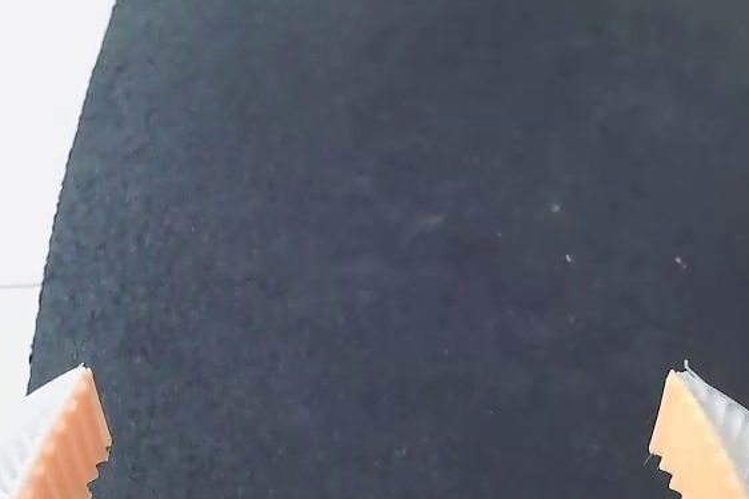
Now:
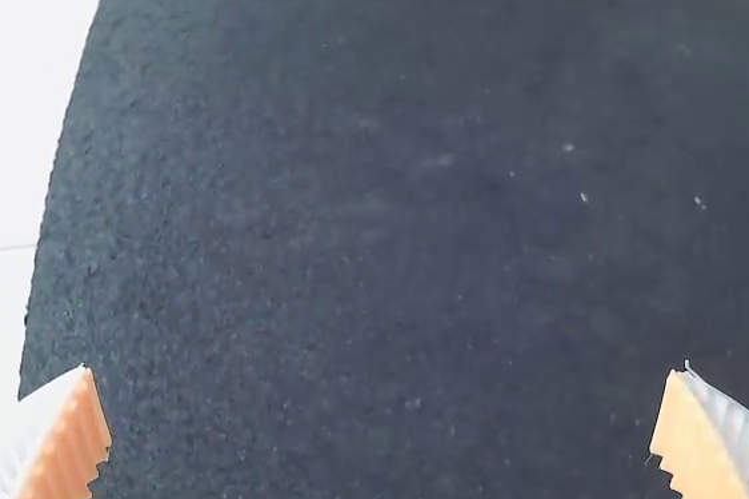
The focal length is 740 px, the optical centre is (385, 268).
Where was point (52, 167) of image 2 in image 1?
[56, 210]
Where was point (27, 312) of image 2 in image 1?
[31, 351]
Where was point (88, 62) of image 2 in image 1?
[92, 105]
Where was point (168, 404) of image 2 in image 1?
[169, 443]
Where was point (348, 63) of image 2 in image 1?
[345, 124]
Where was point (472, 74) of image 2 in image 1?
[462, 139]
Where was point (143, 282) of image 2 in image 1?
[146, 327]
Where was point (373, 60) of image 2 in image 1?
[369, 122]
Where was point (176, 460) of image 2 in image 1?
[177, 497]
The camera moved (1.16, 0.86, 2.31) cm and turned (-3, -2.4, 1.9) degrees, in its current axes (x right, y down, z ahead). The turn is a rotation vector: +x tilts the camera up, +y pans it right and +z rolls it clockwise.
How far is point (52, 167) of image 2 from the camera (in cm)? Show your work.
Match in image 1: (56, 210)
Lens distortion: too large to triangulate
Depth ≈ 38.4 cm
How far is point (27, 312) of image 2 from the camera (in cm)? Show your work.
Match in image 1: (31, 351)
Lens distortion: too large to triangulate
Depth ≈ 34.7 cm
